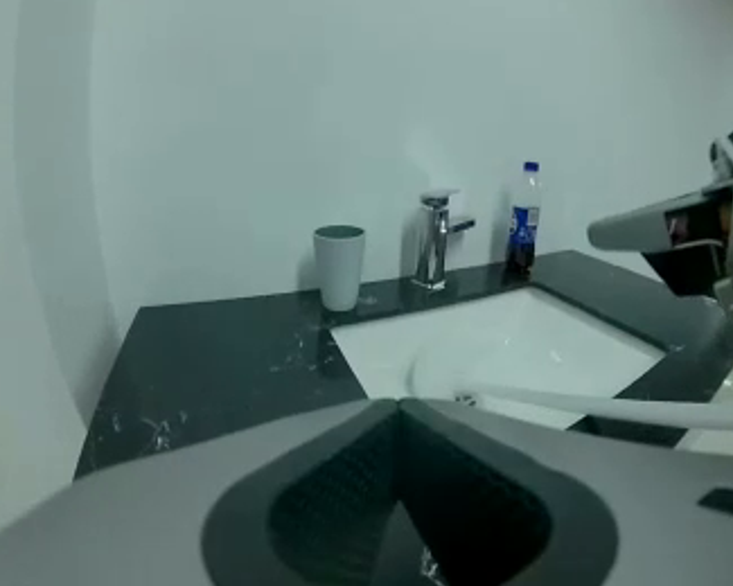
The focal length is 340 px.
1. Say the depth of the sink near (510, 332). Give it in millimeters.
approximately 600 millimeters
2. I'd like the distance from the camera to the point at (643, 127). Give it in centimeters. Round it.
approximately 83 centimeters
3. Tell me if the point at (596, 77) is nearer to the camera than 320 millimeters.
no
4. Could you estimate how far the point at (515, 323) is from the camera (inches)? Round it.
approximately 24 inches
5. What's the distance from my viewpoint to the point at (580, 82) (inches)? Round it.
approximately 27 inches
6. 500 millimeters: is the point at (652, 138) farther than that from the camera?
yes
